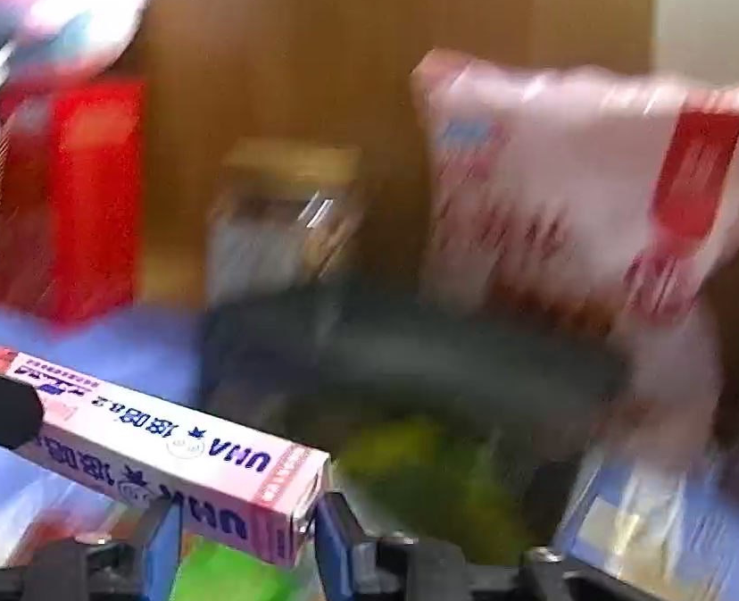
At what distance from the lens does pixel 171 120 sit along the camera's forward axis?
0.545 metres

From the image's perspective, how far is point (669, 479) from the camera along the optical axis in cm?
36.5

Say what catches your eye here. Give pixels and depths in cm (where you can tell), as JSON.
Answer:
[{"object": "box", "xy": [171, 459], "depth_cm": 14.1}, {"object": "dark basket", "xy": [405, 361]}]

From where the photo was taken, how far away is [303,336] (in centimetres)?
31.3

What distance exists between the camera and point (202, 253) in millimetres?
562

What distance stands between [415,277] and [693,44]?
267 millimetres

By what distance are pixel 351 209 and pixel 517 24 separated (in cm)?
17.6

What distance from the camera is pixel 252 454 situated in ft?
0.473

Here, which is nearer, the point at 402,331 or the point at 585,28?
the point at 402,331

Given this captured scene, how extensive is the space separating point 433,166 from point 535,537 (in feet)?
0.846

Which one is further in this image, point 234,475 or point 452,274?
point 452,274

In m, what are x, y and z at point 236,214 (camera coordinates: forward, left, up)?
(0.438, 0.088, 0.058)

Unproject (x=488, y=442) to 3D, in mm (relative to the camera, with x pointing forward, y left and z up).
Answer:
(247, -46, -53)

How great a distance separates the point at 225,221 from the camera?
1.438 feet

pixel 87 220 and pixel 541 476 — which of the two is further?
pixel 87 220

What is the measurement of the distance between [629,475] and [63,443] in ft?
1.078

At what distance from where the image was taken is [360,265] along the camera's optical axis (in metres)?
0.489

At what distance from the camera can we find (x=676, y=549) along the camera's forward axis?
303 millimetres
